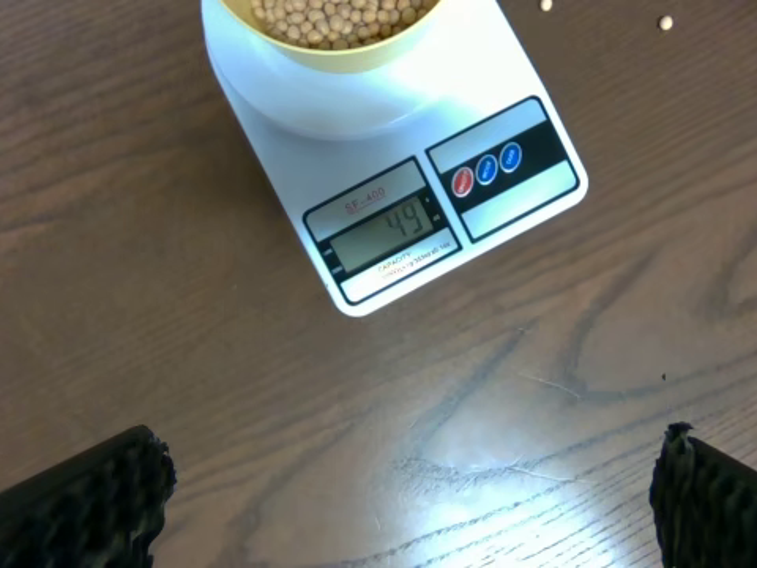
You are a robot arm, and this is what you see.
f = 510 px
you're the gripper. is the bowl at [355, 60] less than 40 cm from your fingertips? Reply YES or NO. YES
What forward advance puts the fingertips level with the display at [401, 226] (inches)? about 7.3 in
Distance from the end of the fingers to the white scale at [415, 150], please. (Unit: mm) about 202 mm
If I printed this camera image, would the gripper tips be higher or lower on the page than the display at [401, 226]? lower
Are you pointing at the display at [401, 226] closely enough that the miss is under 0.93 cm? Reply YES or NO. NO
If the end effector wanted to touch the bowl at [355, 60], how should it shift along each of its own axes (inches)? left by 1.1 in, up by 2.4 in, forward by 6.8 in
